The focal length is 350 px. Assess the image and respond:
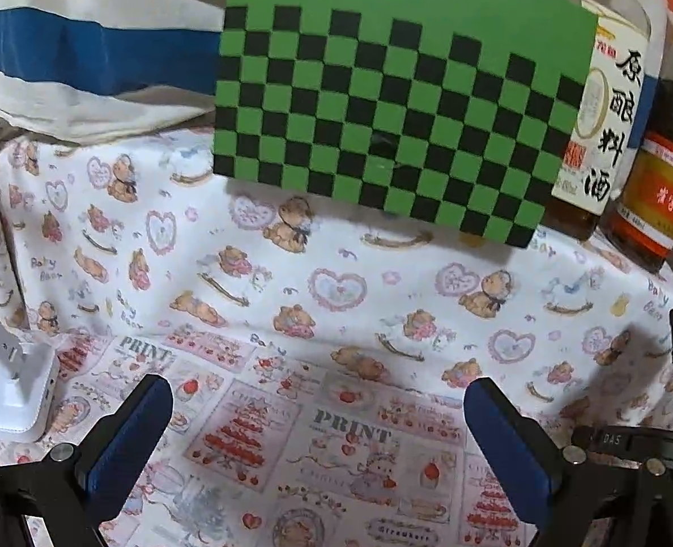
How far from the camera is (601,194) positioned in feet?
0.604

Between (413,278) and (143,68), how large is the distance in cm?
24.6

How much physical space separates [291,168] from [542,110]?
4.97 inches

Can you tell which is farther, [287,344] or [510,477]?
[287,344]

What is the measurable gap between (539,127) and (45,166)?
360 mm

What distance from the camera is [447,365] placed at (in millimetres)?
244

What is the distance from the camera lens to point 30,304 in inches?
10.23

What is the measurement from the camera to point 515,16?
105mm

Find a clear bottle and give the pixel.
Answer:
[601,87]

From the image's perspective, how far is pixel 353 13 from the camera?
120mm

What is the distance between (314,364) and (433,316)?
101 mm

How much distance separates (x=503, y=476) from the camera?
7.6 cm

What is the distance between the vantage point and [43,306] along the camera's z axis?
0.875 feet

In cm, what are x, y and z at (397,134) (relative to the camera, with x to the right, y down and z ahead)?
(2.8, -6.3, 14.8)

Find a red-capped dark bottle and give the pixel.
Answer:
(669, 138)

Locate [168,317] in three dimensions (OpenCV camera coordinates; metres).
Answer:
(-0.137, 0.036, 0.259)

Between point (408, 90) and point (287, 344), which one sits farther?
point (287, 344)

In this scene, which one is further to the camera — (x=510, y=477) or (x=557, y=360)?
(x=557, y=360)

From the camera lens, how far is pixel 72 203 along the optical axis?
23.1 cm
